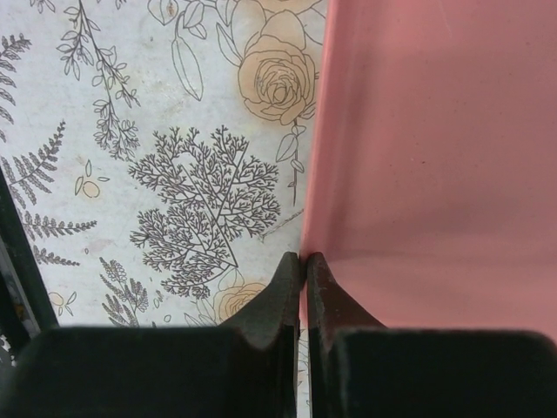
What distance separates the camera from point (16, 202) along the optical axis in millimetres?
170

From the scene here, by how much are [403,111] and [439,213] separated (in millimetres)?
40

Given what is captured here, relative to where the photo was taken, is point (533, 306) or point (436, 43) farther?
point (533, 306)

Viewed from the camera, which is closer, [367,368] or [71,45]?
[367,368]

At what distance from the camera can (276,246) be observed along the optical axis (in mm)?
157

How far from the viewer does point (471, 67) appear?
0.112 meters

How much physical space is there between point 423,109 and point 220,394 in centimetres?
11.5

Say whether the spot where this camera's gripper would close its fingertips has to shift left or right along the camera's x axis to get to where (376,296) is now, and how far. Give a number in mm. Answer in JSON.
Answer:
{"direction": "right", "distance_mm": 31}

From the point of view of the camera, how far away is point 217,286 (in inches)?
6.83

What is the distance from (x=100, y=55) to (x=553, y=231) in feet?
0.563

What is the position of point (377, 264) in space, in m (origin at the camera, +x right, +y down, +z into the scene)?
(0.040, 0.022, 0.149)

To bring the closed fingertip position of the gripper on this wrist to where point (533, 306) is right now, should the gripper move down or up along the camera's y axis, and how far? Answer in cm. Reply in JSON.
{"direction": "down", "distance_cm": 1.9}

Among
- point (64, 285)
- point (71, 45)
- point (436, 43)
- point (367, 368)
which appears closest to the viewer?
point (367, 368)

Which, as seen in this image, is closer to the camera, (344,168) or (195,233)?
(344,168)

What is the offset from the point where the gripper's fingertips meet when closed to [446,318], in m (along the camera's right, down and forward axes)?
(0.061, 0.027, 0.005)

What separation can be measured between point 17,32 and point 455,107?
0.149 meters

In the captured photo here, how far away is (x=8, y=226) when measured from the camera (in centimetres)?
18.4

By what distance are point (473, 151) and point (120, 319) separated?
180mm

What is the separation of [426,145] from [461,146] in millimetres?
12

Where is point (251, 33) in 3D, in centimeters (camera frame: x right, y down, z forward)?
(-0.8, -5.5, 12.0)

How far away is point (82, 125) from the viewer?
14.7 centimetres

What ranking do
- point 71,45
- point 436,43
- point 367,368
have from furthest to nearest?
point 71,45, point 436,43, point 367,368

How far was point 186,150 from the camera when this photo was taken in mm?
143

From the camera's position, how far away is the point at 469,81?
0.114 m

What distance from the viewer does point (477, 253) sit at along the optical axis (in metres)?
0.139

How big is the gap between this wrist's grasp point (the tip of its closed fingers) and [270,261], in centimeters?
1.9

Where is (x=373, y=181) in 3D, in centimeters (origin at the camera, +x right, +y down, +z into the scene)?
(3.5, -1.0, 13.5)
